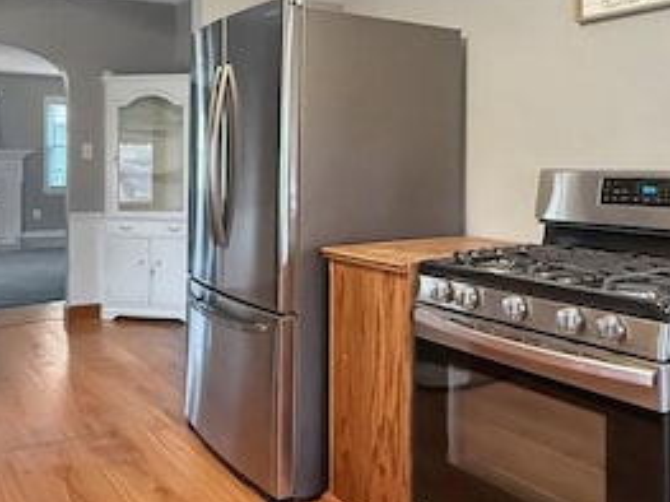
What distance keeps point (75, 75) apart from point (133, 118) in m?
0.69

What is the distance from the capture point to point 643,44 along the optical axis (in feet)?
7.42

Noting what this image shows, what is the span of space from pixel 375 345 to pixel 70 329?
3391mm

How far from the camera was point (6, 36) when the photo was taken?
528cm

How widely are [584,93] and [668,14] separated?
0.38 meters

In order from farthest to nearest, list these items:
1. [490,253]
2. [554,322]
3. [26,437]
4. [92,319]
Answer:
[92,319] → [26,437] → [490,253] → [554,322]

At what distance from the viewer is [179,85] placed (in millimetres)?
5180

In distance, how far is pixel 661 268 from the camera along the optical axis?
192 centimetres

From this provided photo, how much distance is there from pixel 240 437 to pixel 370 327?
762mm

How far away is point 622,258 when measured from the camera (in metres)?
2.14

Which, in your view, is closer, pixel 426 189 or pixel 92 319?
pixel 426 189

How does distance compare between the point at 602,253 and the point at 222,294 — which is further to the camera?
the point at 222,294

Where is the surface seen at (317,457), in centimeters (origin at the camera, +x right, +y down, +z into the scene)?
(-7, 69, 266)

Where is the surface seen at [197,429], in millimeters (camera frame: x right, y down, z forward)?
(-573, 711, 3168)

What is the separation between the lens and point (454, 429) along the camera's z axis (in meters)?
2.09

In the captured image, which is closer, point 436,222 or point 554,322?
point 554,322

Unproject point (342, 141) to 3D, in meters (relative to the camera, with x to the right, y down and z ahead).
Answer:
(0.02, -0.39, 2.55)

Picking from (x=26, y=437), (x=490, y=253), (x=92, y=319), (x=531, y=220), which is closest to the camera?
(x=490, y=253)

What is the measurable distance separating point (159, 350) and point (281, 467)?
2201mm

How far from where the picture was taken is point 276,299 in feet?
8.39

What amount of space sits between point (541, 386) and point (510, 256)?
45 centimetres

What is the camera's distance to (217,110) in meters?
2.76

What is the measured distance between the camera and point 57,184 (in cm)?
999
